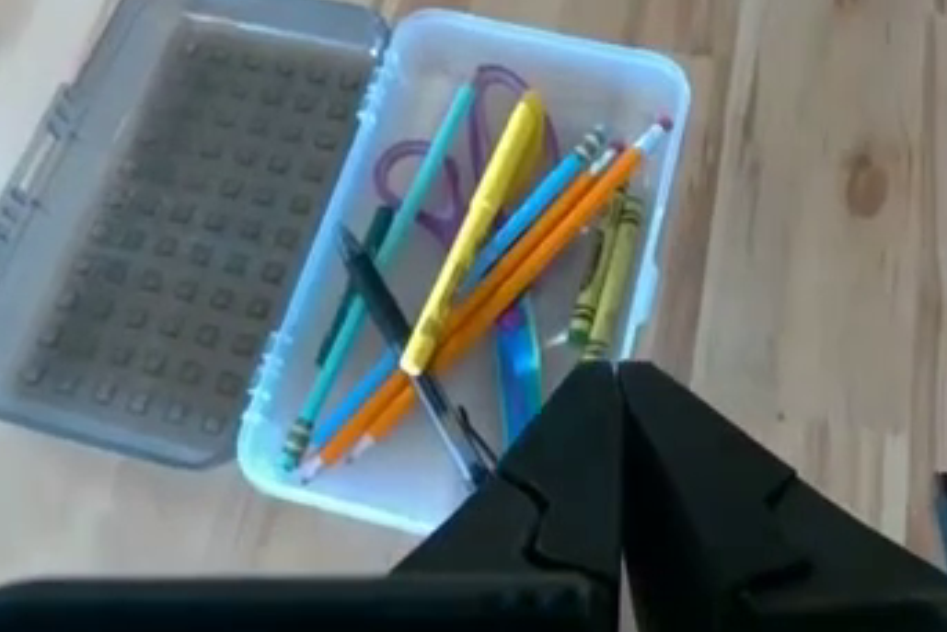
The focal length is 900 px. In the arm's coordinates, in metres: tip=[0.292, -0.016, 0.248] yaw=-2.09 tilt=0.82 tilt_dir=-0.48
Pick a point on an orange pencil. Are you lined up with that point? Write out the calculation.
Orange pencil: pixel (379, 418)
Going straight down, the gripper lands at: (608, 612)
Error right in the picture ≈ -0.089 m
Error up in the picture ≈ 0.070 m
Picture right, in the arm's axes = (cos(yaw), sin(yaw)) = (cos(-2.09), sin(-2.09)) = (-0.496, -0.868)
Picture up, in the arm's axes = (-sin(yaw), cos(yaw)) = (0.868, -0.496)
Move = error right · picture right + error up · picture up = -0.089 · (-0.496, -0.868) + 0.070 · (0.868, -0.496) = (0.105, 0.043) m
Target = tip + move = (0.292, -0.016) + (0.105, 0.043) = (0.397, 0.027) m
Length of the move = √(0.105² + 0.043²) = 0.113 m
Lined up (within 0.02 m)? 0.113 ≥ 0.02, so no
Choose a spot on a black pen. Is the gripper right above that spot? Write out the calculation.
Black pen: pixel (360, 263)
Going straight down, the gripper lands at: (608, 612)
Error right in the picture ≈ -0.098 m
Error up in the picture ≈ 0.129 m
Picture right, in the arm's axes = (cos(yaw), sin(yaw)) = (cos(-2.09), sin(-2.09)) = (-0.496, -0.868)
Picture up, in the arm's axes = (-sin(yaw), cos(yaw)) = (0.868, -0.496)
Move = error right · picture right + error up · picture up = -0.098 · (-0.496, -0.868) + 0.129 · (0.868, -0.496) = (0.161, 0.021) m
Target = tip + move = (0.292, -0.016) + (0.161, 0.021) = (0.453, 0.005) m
Length of the move = √(0.161² + 0.021²) = 0.162 m
Lined up (within 0.02 m)? 0.162 ≥ 0.02, so no
